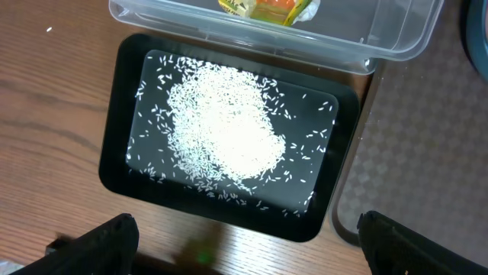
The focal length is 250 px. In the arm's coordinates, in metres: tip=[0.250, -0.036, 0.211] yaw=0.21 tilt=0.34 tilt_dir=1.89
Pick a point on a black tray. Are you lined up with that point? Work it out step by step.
Black tray: pixel (295, 228)
Spot straight below the gripper: (252, 143)
Offset right in the image ≈ 0.056 m
Offset up in the image ≈ -0.106 m
Image right, in the arm's axes = (cos(yaw), sin(yaw)) = (cos(0.21), sin(0.21)) = (0.978, 0.208)
Image up, in the arm's axes = (-sin(yaw), cos(yaw)) = (-0.208, 0.978)
Move = offset right × image right + offset up × image up = 0.056 × (0.978, 0.208) + (-0.106) × (-0.208, 0.978) = (0.077, -0.092) m
New position = tip + move = (0.250, -0.036) + (0.077, -0.092) = (0.327, -0.128) m
Distance to move = √(0.077² + (-0.092)²) = 0.120 m
Lined up (within 0.02 m)? 0.120 ≥ 0.02, so no
